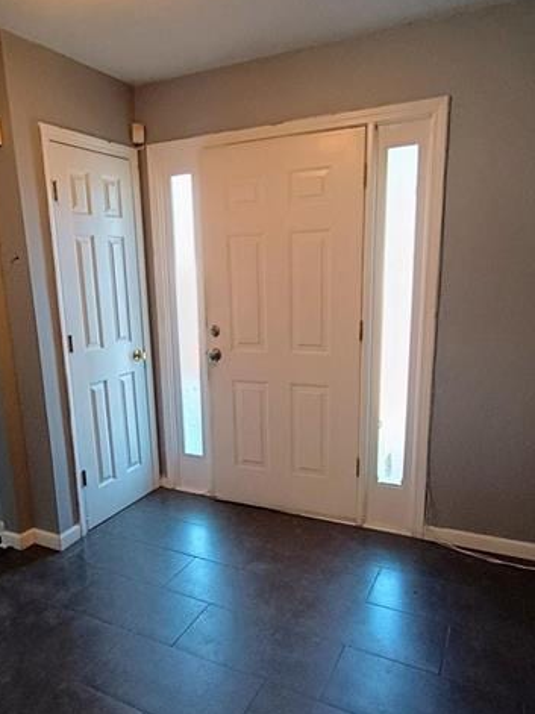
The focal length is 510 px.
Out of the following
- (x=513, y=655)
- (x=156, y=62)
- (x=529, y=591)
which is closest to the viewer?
(x=513, y=655)

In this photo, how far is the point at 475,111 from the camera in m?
2.33

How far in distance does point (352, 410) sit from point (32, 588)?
5.87 feet

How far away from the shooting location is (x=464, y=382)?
249 centimetres

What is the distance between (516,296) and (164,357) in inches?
76.1

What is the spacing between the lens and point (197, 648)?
1.84m

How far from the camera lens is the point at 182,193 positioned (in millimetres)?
2975

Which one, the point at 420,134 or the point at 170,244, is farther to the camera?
the point at 170,244

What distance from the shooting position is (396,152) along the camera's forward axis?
2.50 meters

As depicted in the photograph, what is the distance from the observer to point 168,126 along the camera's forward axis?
2.93 m

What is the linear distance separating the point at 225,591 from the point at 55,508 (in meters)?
0.99

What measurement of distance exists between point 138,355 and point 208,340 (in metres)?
0.45

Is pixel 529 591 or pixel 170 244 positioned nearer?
pixel 529 591

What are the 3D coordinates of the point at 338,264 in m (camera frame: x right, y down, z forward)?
(0.35, -0.45, 2.64)

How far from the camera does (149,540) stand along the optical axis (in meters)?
2.62

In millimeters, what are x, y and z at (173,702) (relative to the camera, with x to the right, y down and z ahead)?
(-313, 1146, 1589)

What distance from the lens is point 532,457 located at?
2403 millimetres

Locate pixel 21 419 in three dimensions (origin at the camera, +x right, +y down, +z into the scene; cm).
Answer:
(-125, 32, 249)

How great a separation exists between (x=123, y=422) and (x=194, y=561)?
3.14 ft

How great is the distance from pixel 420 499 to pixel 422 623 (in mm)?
725

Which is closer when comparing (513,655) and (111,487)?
(513,655)

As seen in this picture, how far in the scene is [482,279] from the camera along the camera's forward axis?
7.86ft

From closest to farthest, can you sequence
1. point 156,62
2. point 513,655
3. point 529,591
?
point 513,655, point 529,591, point 156,62
